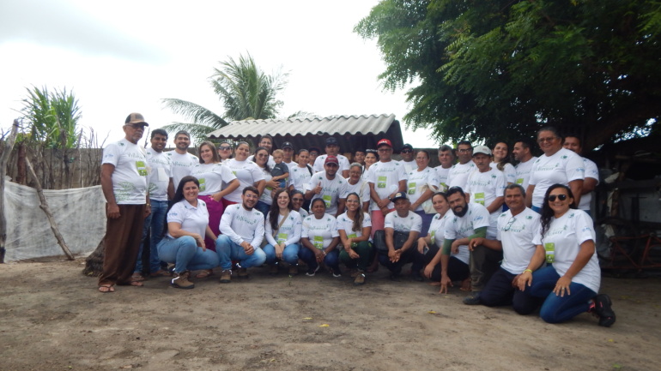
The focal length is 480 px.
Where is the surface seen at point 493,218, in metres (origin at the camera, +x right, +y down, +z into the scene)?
(1.96, 0.39, 5.80)

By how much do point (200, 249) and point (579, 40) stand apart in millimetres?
4949

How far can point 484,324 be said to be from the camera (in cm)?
423

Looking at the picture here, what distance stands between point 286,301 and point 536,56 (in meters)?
3.95

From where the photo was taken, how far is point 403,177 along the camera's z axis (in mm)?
6773

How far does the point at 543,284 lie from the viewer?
4.47m

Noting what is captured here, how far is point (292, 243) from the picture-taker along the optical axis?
631 cm

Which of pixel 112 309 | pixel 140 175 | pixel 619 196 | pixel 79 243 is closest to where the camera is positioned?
pixel 112 309

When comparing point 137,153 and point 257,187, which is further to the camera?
point 257,187

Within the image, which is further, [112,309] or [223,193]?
[223,193]

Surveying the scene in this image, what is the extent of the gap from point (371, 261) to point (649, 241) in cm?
411

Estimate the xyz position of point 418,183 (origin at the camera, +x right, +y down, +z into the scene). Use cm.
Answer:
(121, -2, 664)

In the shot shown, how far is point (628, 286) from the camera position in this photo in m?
6.41

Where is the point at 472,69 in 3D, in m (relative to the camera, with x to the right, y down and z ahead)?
(2.01, -1.64, 6.81)

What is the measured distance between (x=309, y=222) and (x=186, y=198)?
5.40 feet

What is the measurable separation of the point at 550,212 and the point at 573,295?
0.79 metres

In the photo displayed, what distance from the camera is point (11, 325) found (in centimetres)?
394

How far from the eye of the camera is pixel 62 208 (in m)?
8.78

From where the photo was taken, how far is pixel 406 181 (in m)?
6.75

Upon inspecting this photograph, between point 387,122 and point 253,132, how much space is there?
3.11m

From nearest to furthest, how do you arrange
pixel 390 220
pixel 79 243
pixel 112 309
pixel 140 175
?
pixel 112 309
pixel 140 175
pixel 390 220
pixel 79 243

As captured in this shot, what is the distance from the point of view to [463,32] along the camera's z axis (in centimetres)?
692

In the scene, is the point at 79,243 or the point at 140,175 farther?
the point at 79,243
